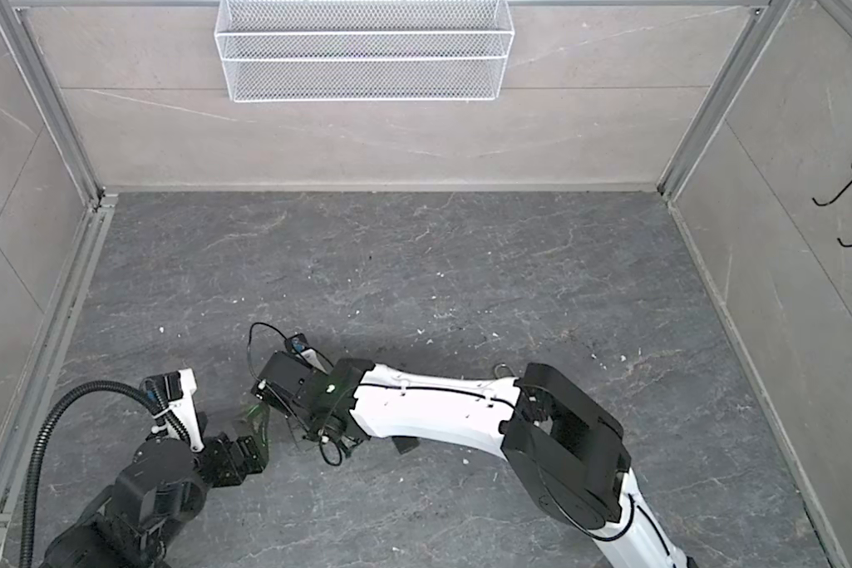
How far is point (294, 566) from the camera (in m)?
0.796
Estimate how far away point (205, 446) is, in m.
0.664
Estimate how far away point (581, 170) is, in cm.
124.5
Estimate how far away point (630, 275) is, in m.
1.103
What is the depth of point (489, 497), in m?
0.852
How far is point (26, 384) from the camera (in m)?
1.017
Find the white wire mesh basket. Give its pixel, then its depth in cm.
(276, 54), 102.3 cm
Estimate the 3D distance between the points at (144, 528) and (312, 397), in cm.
22.3
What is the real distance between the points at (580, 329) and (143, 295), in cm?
75.6
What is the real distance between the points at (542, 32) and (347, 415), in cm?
71.7
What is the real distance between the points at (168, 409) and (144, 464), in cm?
8.5
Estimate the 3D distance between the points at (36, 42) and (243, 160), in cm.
40.8
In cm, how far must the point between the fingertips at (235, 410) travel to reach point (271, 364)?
10.6
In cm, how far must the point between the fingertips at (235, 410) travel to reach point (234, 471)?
11.1
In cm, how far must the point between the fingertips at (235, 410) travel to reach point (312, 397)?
12.7
